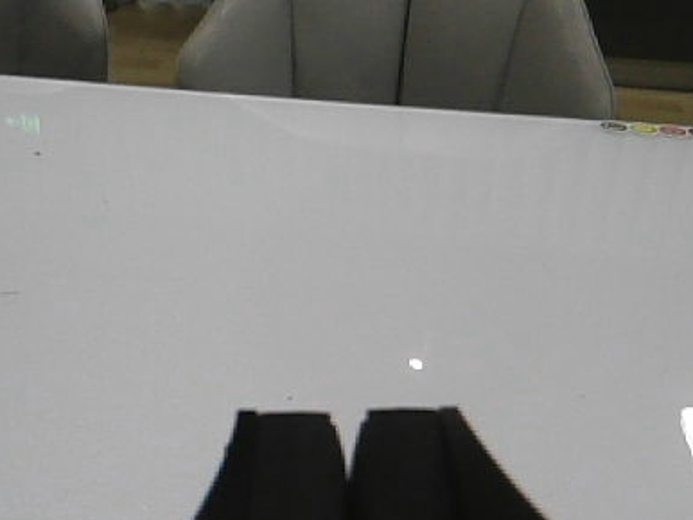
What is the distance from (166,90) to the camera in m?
0.880

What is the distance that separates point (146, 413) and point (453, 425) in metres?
0.370

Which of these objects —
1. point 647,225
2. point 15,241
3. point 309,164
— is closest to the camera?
point 15,241

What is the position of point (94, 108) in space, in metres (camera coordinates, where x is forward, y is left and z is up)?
(0.824, 0.236, 0.142)

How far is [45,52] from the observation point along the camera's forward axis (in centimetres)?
108.3

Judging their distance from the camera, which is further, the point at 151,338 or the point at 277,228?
the point at 277,228

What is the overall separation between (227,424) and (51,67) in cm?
76.4

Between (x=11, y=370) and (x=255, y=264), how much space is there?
0.577 ft

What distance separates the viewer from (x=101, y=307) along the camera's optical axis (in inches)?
21.27

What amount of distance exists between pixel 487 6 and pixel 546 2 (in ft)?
0.210

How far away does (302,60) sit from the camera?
1.010 meters

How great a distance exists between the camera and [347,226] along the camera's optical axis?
656mm

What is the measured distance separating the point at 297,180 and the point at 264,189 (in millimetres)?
33

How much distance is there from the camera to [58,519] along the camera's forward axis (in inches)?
15.55

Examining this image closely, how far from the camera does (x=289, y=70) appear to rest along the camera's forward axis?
1.009 m

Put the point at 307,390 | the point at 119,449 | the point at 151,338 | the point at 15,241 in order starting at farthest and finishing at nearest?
the point at 15,241 > the point at 151,338 > the point at 307,390 > the point at 119,449

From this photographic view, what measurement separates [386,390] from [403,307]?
0.086m

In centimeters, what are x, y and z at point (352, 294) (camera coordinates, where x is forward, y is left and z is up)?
(57.2, -0.4, -2.3)

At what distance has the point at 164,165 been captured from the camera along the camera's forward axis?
72.9 centimetres

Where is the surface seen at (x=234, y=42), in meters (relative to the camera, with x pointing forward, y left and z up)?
(0.967, 0.124, 0.240)

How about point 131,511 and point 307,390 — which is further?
point 307,390

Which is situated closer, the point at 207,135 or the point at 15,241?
the point at 15,241

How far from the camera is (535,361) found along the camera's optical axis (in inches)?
20.54
